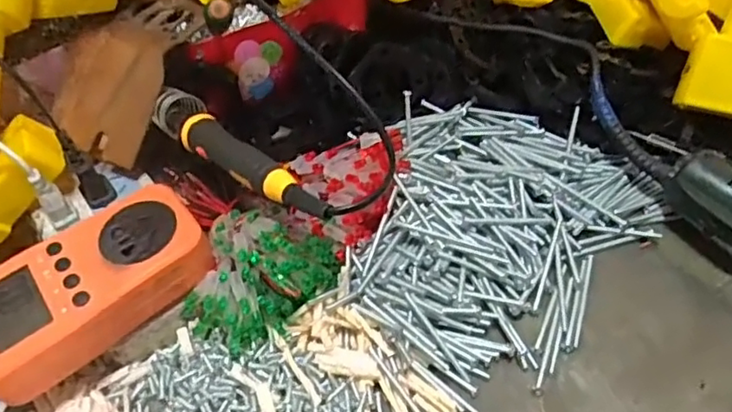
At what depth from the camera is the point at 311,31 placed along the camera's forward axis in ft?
1.434

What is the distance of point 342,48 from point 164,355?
0.242 meters

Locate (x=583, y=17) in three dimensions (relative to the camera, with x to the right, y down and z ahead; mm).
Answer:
(176, -153, 483)

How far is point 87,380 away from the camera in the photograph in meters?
0.333

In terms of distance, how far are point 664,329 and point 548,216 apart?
9.3cm

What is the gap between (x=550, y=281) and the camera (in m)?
0.354

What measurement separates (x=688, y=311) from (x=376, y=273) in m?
0.179

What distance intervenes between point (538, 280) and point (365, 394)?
0.122m

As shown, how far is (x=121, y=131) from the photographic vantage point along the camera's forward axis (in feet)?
1.288

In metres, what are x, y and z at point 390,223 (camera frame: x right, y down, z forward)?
(0.015, 0.011, 0.358)

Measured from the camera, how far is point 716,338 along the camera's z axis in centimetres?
32.9

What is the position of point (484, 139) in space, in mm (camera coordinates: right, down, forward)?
(83, -47, 421)

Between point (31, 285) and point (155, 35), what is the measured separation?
0.593 feet

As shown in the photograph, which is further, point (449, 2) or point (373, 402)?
point (449, 2)

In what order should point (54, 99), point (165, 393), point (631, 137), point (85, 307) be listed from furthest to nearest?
point (54, 99), point (631, 137), point (165, 393), point (85, 307)

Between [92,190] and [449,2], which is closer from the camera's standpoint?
[92,190]

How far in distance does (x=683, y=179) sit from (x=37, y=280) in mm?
367

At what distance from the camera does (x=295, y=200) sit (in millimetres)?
298

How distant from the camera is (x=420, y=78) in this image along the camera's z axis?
437mm

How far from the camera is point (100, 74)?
0.402 m

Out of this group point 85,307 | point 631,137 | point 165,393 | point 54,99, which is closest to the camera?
point 85,307

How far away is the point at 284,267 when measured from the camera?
1.065ft
